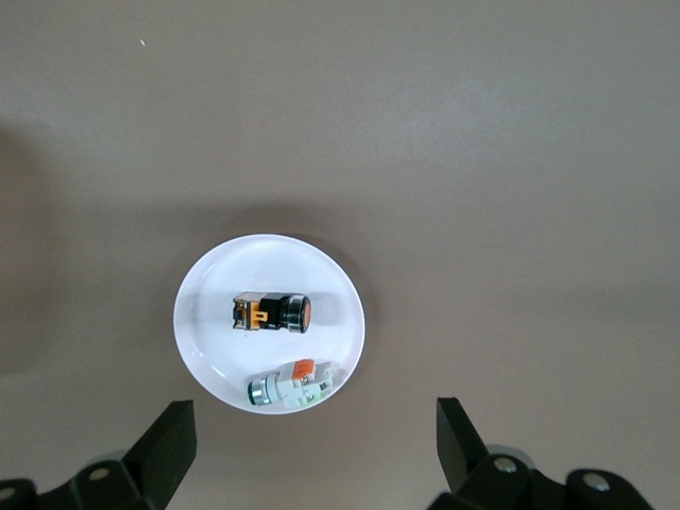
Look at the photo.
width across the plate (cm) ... 18.3
